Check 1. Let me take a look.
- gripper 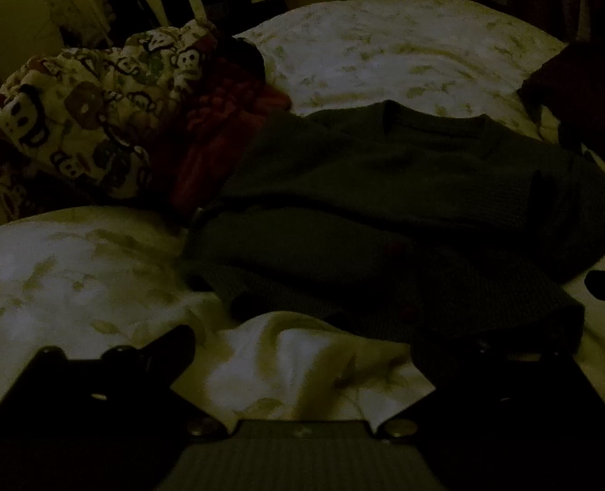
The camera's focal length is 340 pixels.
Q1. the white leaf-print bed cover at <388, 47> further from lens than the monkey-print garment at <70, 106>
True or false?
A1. True

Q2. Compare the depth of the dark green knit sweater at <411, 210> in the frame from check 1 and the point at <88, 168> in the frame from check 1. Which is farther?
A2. The point at <88, 168> in the frame from check 1, by depth.

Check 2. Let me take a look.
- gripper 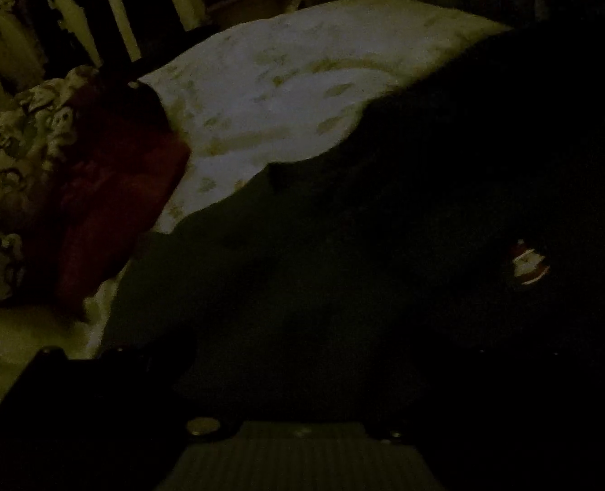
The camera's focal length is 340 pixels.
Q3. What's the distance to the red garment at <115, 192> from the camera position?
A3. 378 mm from the camera.

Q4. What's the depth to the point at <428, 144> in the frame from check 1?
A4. The depth is 377 mm.

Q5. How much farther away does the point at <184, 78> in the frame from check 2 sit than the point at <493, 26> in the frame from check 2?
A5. Looks like 299 mm.

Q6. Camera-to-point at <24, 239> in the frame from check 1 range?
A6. It's about 226 mm away.

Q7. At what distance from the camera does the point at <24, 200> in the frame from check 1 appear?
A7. The point at <24, 200> in the frame from check 1 sits about 302 mm away.

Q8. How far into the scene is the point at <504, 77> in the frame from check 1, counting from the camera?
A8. It's about 411 mm away.

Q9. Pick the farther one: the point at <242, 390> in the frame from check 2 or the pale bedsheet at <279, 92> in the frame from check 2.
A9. That would be the pale bedsheet at <279, 92> in the frame from check 2.

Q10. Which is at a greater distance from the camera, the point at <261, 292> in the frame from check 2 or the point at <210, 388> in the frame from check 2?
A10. Probably the point at <261, 292> in the frame from check 2.

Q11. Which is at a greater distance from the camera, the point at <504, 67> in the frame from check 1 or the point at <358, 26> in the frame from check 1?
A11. The point at <358, 26> in the frame from check 1 is deeper.

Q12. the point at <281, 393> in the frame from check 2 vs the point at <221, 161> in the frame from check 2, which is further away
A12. That's the point at <221, 161> in the frame from check 2.

